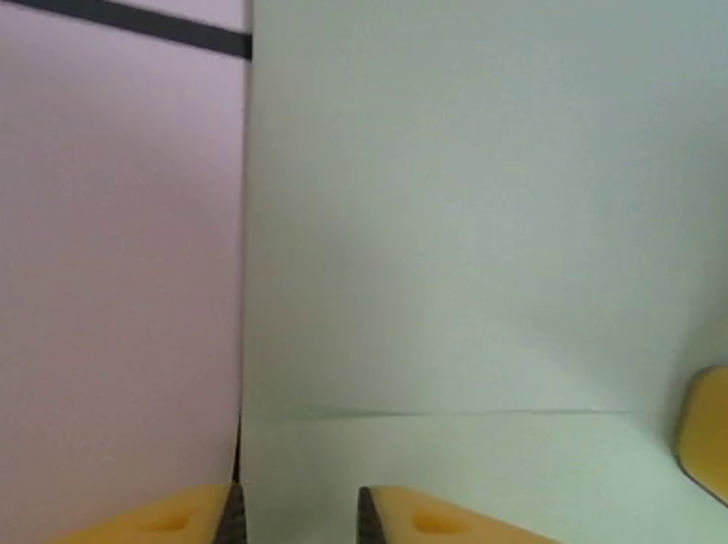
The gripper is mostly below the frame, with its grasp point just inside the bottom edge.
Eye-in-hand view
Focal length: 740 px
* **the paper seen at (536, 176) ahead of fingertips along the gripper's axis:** 48mm
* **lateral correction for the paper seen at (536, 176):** right
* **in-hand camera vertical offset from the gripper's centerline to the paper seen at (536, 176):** up 29mm
